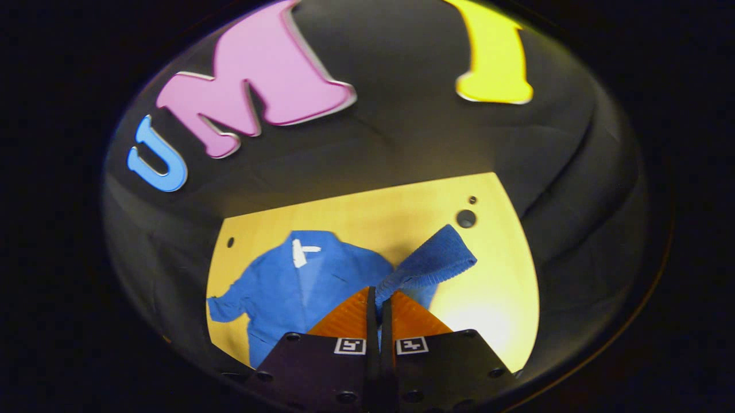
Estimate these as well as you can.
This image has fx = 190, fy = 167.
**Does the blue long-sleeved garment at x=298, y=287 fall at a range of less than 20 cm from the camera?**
no

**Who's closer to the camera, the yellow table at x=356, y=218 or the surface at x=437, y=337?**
surface at x=437, y=337

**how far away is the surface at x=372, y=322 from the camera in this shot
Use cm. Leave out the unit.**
8.4

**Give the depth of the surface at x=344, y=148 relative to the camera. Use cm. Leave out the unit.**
33.2

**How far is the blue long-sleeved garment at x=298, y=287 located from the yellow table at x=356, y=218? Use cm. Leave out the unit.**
25.8

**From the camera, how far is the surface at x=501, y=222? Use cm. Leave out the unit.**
35.8

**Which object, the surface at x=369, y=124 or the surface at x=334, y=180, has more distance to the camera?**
surface at x=334, y=180

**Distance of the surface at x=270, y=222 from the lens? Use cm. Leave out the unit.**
57.9

